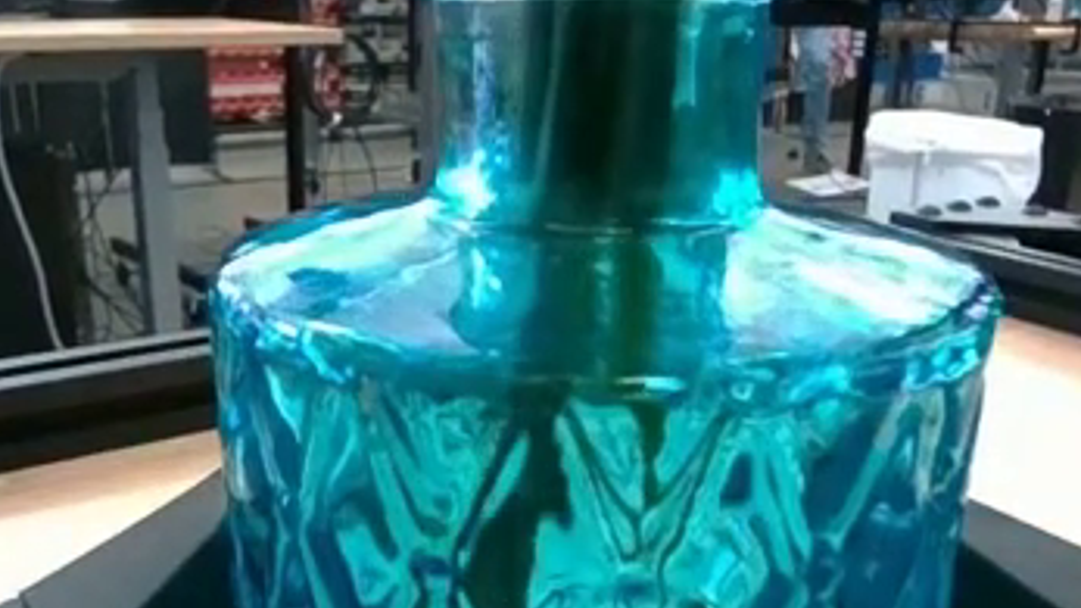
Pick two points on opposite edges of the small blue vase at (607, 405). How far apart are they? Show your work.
True span: about 6.1 cm
Endpoints: (222, 405), (979, 405)
Apparent span = 979 - 222 = 757 px
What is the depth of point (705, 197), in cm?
8.3
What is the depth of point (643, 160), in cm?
8.0
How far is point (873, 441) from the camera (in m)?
0.074
